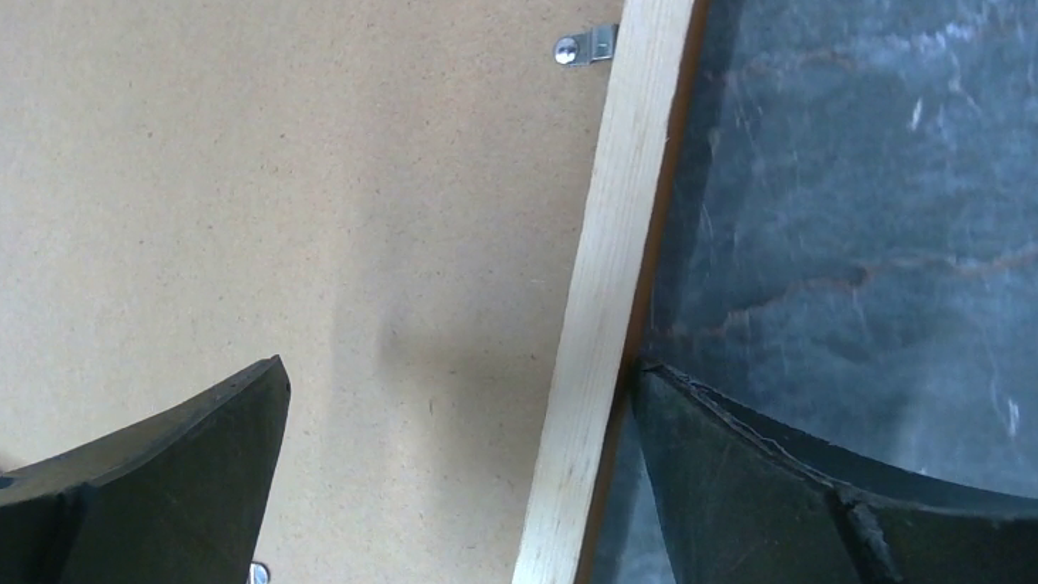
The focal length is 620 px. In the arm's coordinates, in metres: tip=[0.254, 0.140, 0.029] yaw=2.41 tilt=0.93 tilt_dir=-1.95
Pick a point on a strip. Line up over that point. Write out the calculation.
Strip: pixel (645, 67)
Spot straight below the gripper: (491, 361)
Offset right in the picture ~ 0.043 m
Offset up in the picture ~ 0.071 m
Picture right, in the arm's axes = (cos(yaw), sin(yaw)) = (cos(2.41), sin(2.41)) = (-0.744, 0.668)
Picture up, in the arm's axes = (-sin(yaw), cos(yaw)) = (-0.668, -0.744)
Move = offset right * picture right + offset up * picture up = 0.043 * (-0.744, 0.668) + 0.071 * (-0.668, -0.744) = (-0.079, -0.024) m
New position = tip + move = (0.254, 0.140) + (-0.079, -0.024) = (0.175, 0.116) m
Length of the move = sqrt((-0.079)**2 + (-0.024)**2) = 0.083 m
Lined up before moving (within 0.02 m)? 0.083 >= 0.02, so no
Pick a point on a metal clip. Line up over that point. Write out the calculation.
Metal clip: pixel (582, 48)
Spot straight below the gripper: (491, 361)
Offset right in the picture ~ 0.026 m
Offset up in the picture ~ 0.080 m
Picture right, in the arm's axes = (cos(yaw), sin(yaw)) = (cos(2.41), sin(2.41)) = (-0.744, 0.668)
Picture up, in the arm's axes = (-sin(yaw), cos(yaw)) = (-0.668, -0.744)
Move = offset right * picture right + offset up * picture up = 0.026 * (-0.744, 0.668) + 0.080 * (-0.668, -0.744) = (-0.073, -0.042) m
New position = tip + move = (0.254, 0.140) + (-0.073, -0.042) = (0.181, 0.098) m
Length of the move = sqrt((-0.073)**2 + (-0.042)**2) = 0.084 m
Lined up before moving (within 0.02 m)? 0.084 >= 0.02, so no
